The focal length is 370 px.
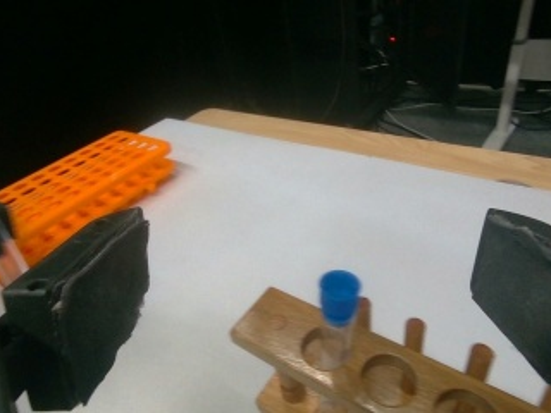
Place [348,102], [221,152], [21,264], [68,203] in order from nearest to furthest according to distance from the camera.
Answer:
[21,264], [68,203], [221,152], [348,102]

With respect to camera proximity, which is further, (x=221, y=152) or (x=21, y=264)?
(x=221, y=152)

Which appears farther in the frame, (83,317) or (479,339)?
(479,339)

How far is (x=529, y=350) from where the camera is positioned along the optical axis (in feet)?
0.249

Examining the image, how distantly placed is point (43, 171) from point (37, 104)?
2.357 ft

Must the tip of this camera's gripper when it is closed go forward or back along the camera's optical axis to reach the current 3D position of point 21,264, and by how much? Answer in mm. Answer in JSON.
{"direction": "forward", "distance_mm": 105}

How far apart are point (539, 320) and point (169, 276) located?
0.314 metres

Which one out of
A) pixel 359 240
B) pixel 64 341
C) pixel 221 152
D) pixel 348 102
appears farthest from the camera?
pixel 348 102

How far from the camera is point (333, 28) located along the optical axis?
4.728 feet

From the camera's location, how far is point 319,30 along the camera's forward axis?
1.466m

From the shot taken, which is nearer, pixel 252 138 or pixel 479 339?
pixel 479 339

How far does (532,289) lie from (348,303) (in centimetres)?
7.4

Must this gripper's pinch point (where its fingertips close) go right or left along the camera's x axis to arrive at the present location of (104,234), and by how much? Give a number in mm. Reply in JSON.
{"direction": "left", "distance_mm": 43}

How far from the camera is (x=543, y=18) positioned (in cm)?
144.5

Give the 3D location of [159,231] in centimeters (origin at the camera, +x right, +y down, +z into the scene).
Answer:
(-12.6, 2.7, 40.4)

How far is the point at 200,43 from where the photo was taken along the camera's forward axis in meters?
1.558

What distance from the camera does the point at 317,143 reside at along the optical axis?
0.543m

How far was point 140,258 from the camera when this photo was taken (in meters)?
0.085

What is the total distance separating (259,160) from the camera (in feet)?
1.617

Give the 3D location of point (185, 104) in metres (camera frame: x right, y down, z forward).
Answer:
(-0.373, -0.423, 1.537)

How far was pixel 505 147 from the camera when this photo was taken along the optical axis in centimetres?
149.3

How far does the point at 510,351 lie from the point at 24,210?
17.83 inches

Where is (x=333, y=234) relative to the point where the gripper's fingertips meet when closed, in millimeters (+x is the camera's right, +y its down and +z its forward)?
(47, 18, 242)

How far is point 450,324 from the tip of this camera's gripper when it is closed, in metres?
0.201

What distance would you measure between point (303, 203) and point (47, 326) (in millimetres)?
349

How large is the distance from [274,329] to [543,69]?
1677 mm

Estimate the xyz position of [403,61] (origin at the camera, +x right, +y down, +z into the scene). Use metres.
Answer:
(0.677, -0.769, 1.976)
